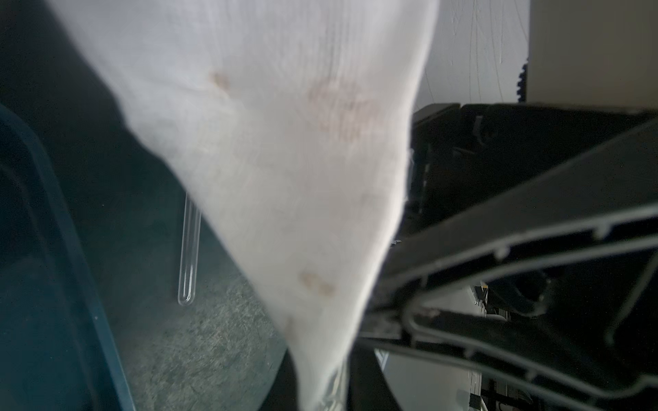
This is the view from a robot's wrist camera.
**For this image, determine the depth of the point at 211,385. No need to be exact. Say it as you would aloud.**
Twenty-one centimetres

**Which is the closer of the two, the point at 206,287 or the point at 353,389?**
The point at 353,389

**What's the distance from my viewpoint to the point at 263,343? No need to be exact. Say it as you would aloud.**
Twenty-five centimetres

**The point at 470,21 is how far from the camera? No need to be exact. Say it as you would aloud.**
Forty-four centimetres

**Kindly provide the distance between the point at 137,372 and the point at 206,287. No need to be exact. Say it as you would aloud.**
Seven centimetres

